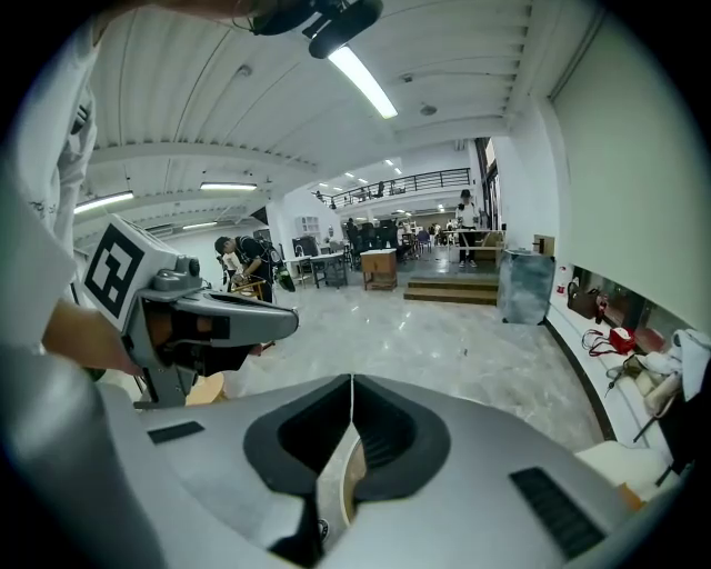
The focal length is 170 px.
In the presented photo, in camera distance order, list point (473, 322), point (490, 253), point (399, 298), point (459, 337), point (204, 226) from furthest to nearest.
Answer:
point (204, 226) → point (490, 253) → point (399, 298) → point (473, 322) → point (459, 337)

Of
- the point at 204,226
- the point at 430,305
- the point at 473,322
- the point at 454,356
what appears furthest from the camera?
the point at 204,226

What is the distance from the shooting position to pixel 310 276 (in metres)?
4.551

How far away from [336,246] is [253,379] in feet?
11.200

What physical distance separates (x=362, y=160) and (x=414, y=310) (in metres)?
2.977

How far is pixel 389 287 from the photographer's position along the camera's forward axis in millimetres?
3177

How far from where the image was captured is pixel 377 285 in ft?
10.800

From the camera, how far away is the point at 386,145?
2497 mm

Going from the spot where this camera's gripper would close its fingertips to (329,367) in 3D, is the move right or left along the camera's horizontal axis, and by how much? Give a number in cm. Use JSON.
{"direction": "left", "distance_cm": 23.6}

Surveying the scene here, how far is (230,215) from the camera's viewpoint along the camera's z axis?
4.319 m

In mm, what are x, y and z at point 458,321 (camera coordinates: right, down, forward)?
(1199, 372, 1782)

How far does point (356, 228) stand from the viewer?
12.368ft

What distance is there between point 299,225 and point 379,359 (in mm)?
4560

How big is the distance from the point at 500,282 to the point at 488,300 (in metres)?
0.338

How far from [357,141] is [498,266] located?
358.9 centimetres

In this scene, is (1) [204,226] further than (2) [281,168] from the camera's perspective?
Yes

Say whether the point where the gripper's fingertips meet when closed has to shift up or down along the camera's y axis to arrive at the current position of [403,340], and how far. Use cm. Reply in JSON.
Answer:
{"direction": "down", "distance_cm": 46.6}

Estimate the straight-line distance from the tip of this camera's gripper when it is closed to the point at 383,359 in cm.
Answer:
145.9

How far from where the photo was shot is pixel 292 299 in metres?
3.390

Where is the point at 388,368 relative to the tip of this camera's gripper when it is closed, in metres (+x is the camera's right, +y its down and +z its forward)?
(0.274, 0.604, 1.213)

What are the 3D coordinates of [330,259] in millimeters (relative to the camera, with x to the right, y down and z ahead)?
(-568, -671, 3613)

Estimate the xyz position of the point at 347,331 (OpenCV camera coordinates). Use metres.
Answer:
(-0.110, 0.498, 1.965)

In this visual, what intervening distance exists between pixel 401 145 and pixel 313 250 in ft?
10.461

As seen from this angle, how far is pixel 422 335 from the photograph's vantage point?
1.682 m

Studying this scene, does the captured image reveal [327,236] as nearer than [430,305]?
No

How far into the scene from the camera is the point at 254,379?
1307 mm

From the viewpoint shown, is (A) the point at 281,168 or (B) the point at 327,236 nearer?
(A) the point at 281,168
